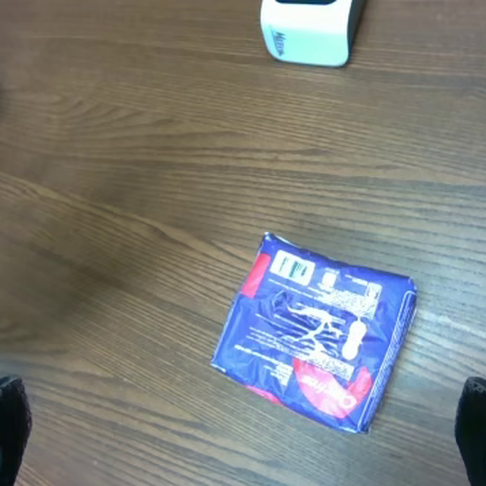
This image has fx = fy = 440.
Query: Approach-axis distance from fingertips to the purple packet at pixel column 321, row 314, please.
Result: 209 mm
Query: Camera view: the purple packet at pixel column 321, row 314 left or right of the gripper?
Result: right
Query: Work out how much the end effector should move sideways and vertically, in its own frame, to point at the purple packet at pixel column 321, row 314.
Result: 60 mm to the right, 120 mm down
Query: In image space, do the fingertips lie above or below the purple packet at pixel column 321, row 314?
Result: below
